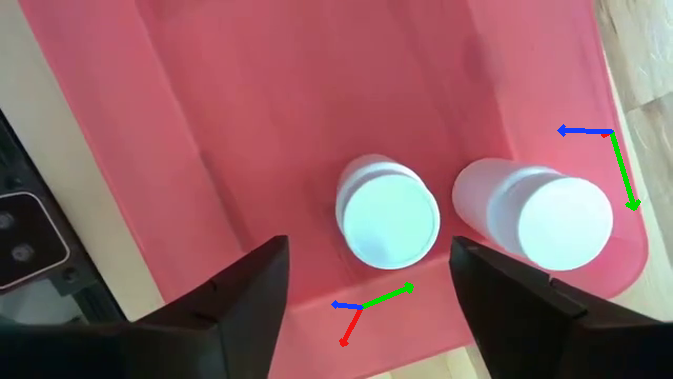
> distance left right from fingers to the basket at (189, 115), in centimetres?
10 centimeters left
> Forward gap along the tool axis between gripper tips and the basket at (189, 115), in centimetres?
10 centimeters
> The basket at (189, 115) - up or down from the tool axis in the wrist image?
up
